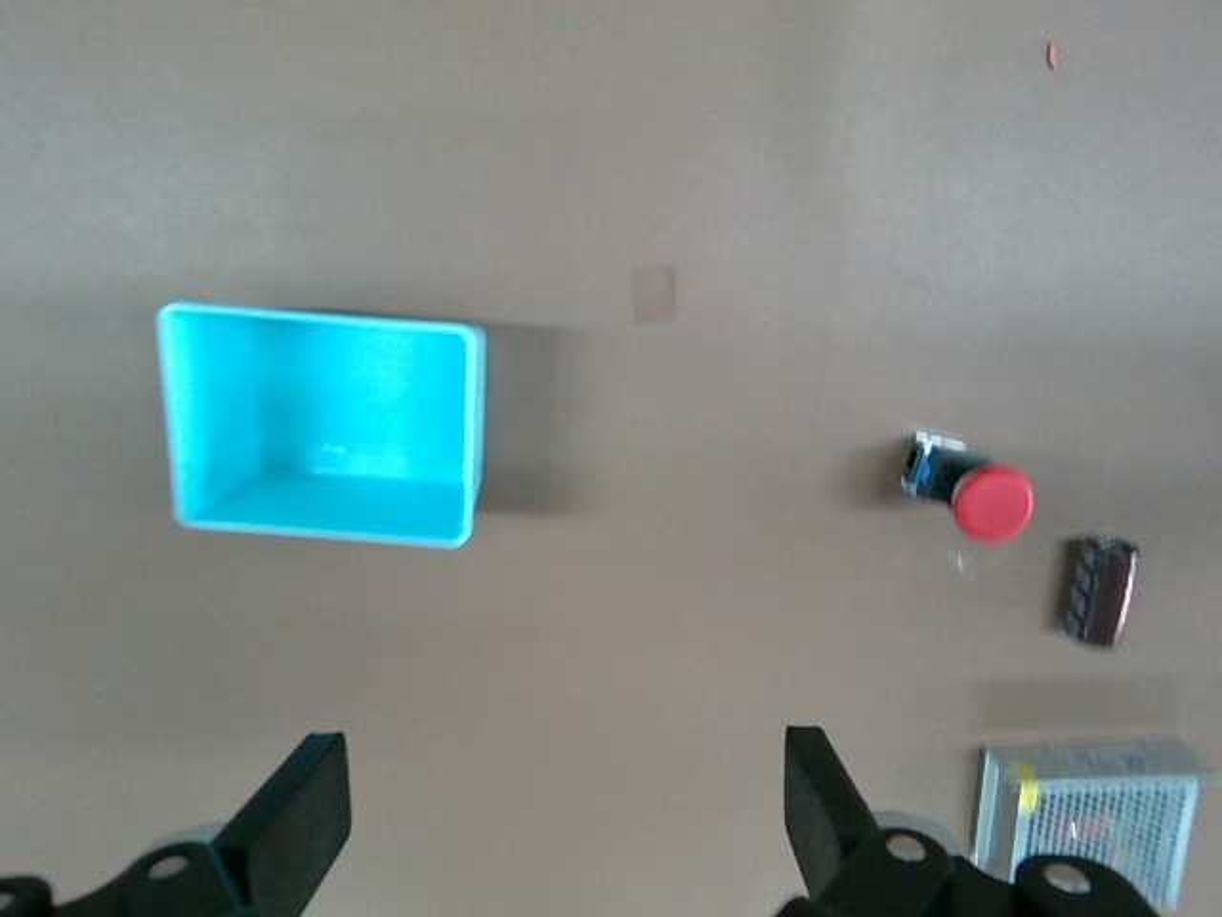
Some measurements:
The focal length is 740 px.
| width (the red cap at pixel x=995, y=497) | 4 centimetres |
